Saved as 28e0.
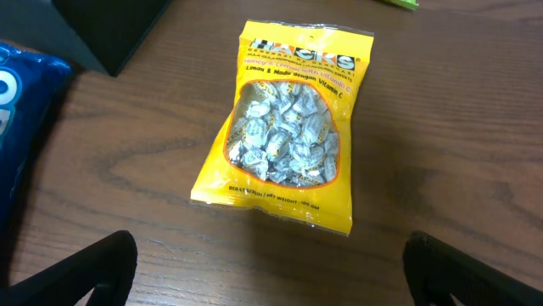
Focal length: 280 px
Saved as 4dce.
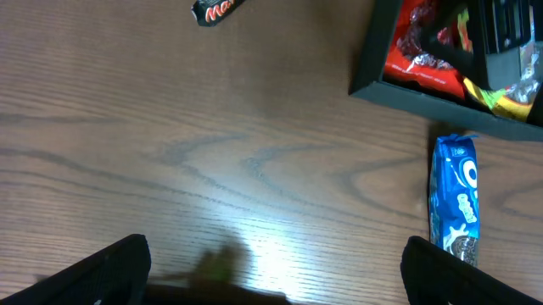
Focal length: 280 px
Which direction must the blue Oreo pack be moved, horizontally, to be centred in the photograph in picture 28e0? right
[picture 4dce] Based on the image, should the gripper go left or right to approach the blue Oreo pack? right
